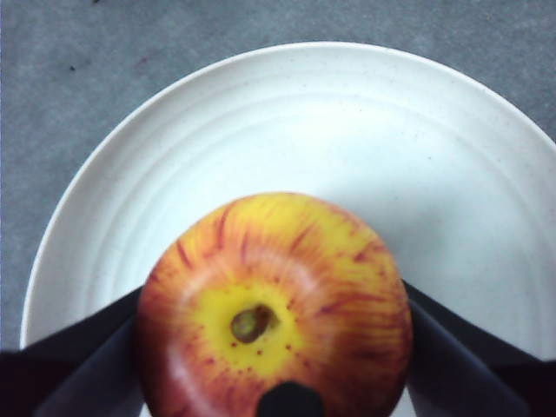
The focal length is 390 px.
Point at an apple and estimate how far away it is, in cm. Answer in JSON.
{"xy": [274, 304], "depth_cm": 8.3}
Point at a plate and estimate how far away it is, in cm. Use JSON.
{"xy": [347, 130], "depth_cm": 16.9}
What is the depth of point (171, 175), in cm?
16.5
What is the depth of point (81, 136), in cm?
17.5
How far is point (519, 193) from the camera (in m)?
0.148
